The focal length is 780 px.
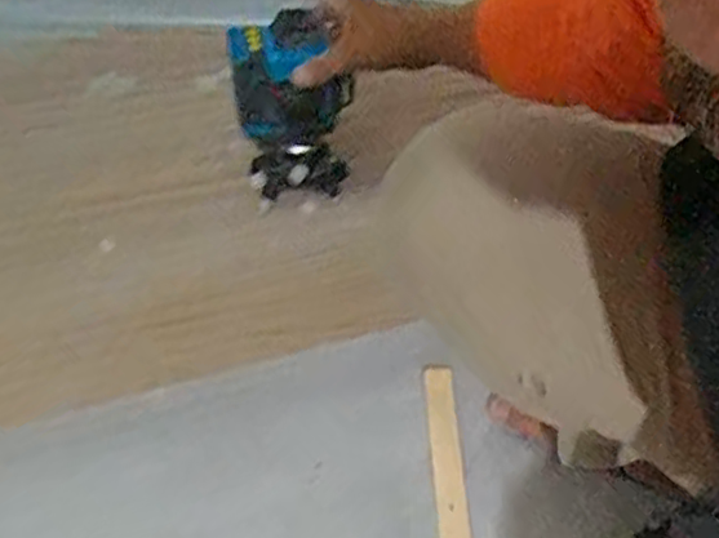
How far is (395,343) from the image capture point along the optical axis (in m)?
0.80

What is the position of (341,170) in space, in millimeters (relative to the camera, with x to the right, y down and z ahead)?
(-19, -108, 875)

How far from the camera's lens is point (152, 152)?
3.227 ft

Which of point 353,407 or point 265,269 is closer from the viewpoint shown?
point 353,407

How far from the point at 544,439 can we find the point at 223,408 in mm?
301

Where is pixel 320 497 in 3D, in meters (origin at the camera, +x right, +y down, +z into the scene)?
(-0.035, 0.203, 0.689)

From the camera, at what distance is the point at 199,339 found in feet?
2.58

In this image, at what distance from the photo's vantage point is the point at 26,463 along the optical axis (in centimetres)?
69.2

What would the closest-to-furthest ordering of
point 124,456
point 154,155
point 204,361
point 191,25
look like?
point 124,456
point 204,361
point 154,155
point 191,25

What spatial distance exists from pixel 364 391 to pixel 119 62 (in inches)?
21.89

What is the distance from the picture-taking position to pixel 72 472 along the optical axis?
2.271ft

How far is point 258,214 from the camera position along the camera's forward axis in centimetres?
88.1

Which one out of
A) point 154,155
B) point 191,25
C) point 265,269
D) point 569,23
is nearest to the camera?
point 569,23

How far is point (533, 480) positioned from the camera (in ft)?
2.24

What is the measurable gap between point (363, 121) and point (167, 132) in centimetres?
28.3

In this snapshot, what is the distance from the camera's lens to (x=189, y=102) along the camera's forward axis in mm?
1041

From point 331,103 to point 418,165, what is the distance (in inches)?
5.63

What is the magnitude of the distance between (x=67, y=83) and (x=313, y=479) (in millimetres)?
545

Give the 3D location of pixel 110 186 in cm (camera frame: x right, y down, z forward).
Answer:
(-29.0, -9.5, 94.7)

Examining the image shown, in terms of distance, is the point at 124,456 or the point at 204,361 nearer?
the point at 124,456

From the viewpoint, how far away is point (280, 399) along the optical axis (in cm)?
75.1

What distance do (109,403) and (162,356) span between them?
6.5cm

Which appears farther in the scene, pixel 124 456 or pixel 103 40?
pixel 103 40
